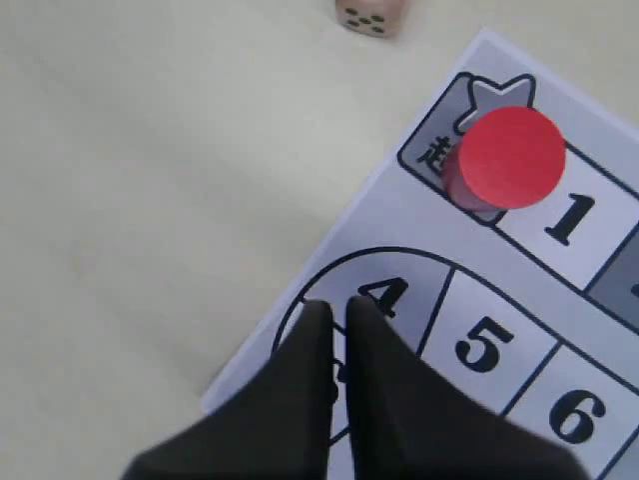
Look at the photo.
depth to the spot at pixel (365, 16): 203 mm
camera depth of the spot at pixel (47, 193): 240 mm
the spot at pixel (276, 184) depth (from camera): 227 mm
